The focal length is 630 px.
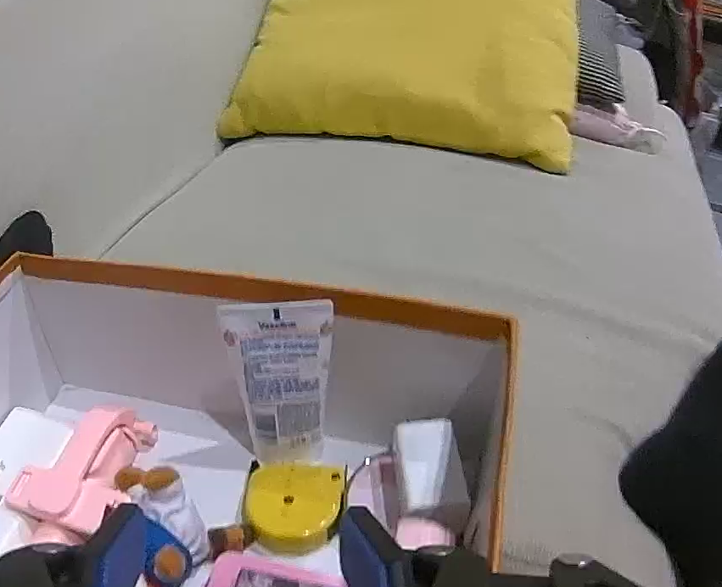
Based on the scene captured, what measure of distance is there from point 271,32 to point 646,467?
725 millimetres

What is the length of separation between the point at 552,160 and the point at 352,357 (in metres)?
0.45

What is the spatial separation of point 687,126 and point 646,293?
1.29 metres

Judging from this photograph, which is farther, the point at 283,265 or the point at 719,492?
the point at 283,265

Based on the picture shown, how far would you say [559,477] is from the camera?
375 mm

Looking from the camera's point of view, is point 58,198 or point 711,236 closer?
point 58,198

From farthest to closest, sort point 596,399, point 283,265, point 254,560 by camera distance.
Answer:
1. point 283,265
2. point 596,399
3. point 254,560

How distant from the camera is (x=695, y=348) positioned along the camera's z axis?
0.48 metres

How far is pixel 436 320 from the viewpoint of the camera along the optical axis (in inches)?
12.15

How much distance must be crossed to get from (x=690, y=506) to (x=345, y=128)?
0.56 metres

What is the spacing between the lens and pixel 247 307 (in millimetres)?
297

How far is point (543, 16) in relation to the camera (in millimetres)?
725

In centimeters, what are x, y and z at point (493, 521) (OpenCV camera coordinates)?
(5.1, 8.1, 21.9)

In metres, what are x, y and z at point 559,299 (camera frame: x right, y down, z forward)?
(0.165, 0.002, 0.507)

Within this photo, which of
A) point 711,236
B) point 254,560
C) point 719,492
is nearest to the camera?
point 254,560

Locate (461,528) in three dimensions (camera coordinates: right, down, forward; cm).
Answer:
(5.1, 11.1, 28.9)

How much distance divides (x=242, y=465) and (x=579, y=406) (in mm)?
233

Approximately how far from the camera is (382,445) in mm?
373

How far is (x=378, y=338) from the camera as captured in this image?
0.32m

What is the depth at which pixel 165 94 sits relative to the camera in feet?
2.34

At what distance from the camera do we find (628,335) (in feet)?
1.58

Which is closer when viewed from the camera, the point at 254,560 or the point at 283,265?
the point at 254,560

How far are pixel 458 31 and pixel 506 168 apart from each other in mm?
187
